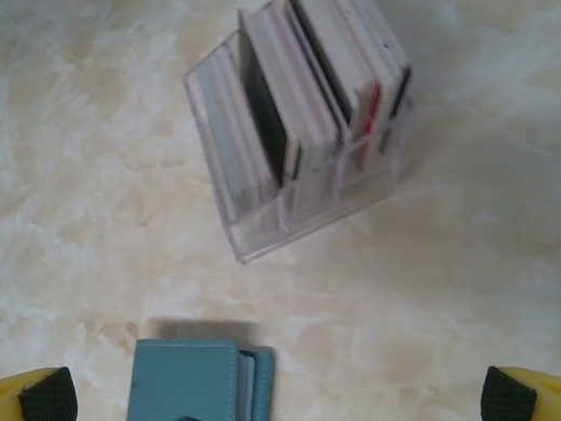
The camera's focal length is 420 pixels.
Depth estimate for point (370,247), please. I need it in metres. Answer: 0.22 m
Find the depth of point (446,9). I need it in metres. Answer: 0.25 m
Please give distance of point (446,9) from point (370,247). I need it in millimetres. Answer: 146 mm
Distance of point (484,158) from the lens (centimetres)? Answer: 21 cm
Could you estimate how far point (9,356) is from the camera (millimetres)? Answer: 298 mm
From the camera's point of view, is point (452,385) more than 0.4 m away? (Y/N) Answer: N
